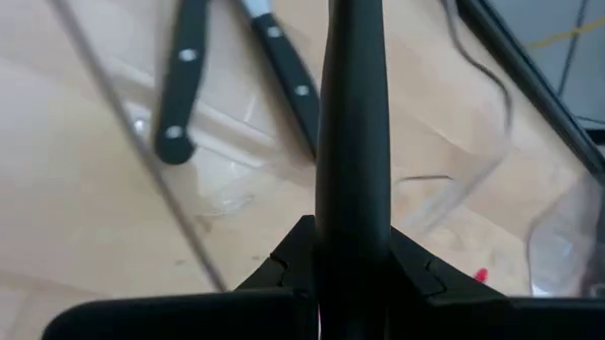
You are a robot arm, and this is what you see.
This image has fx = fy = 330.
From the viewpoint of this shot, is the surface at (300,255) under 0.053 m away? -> No.
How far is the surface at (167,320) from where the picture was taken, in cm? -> 3.6
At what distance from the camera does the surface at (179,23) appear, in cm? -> 17.0
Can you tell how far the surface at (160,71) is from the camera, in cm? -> 17.7
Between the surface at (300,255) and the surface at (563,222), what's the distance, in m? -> 0.561
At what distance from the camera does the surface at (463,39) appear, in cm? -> 31.3
